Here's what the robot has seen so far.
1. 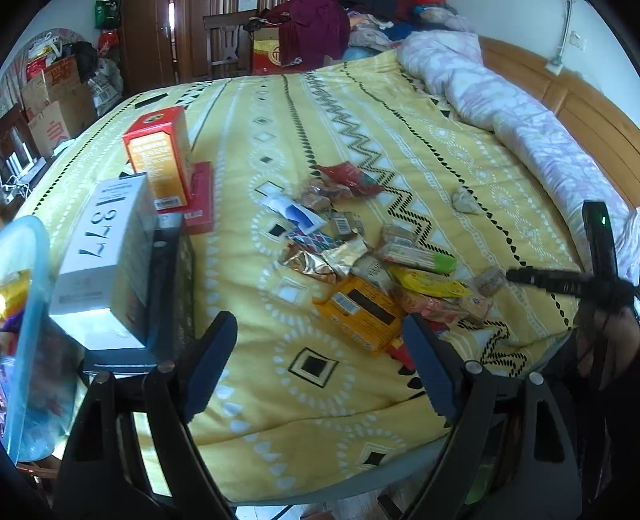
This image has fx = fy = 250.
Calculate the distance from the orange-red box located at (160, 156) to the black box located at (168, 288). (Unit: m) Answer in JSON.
{"estimate_m": 0.182}
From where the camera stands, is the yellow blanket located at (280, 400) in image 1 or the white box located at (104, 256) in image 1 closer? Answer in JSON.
{"estimate": "white box"}
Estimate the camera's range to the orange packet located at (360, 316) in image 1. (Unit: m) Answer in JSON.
{"estimate_m": 0.245}
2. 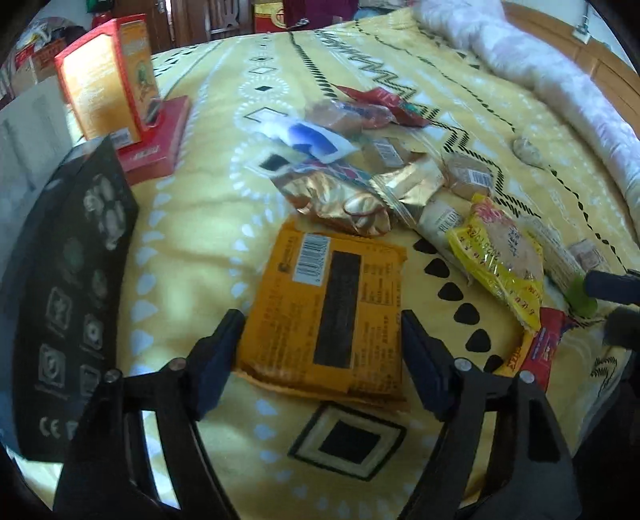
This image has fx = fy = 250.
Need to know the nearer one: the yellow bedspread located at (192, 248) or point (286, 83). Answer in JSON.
{"estimate": "yellow bedspread located at (192, 248)"}
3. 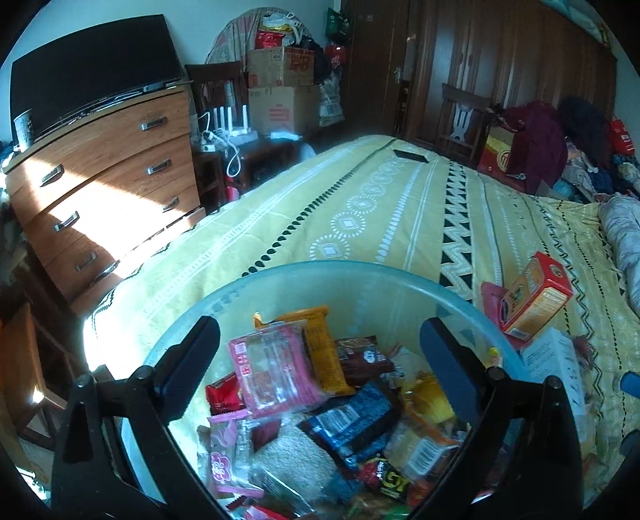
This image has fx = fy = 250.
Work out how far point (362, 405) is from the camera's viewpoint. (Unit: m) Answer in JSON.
{"estimate_m": 0.154}
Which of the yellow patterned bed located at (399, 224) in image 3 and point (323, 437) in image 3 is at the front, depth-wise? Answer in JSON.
{"estimate": "point (323, 437) in image 3"}
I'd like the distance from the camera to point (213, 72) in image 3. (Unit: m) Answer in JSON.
{"estimate_m": 1.041}
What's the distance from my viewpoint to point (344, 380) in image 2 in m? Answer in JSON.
{"estimate_m": 0.090}
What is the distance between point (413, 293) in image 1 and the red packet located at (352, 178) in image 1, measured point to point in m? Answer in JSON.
{"estimate_m": 0.247}
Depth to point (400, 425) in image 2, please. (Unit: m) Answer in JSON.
{"estimate_m": 0.081}
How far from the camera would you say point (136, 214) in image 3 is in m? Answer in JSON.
{"estimate_m": 0.751}
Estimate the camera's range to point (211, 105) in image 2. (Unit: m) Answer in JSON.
{"estimate_m": 0.252}
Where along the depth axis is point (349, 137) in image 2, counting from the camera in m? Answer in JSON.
{"estimate_m": 0.195}
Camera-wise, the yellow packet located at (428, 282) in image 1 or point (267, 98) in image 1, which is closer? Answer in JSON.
{"estimate": "yellow packet located at (428, 282) in image 1"}
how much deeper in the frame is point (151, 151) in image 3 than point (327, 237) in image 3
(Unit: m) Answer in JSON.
{"estimate_m": 0.229}
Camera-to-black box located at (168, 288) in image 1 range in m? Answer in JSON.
{"estimate_m": 0.189}
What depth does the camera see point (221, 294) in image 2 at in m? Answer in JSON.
{"estimate_m": 0.121}
